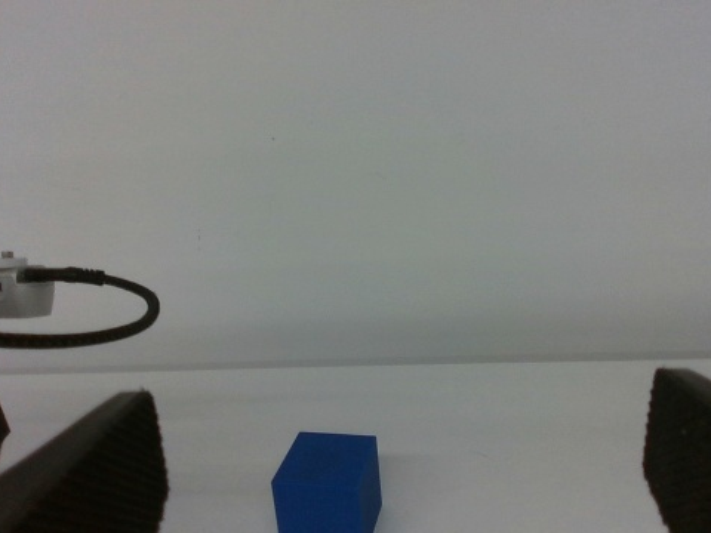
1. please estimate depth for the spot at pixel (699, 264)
61.3cm
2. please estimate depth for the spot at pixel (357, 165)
61.0cm
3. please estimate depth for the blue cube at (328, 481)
37.8cm
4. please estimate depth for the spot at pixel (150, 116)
61.2cm
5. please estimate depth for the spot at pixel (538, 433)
49.2cm
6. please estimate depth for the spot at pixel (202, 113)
60.7cm
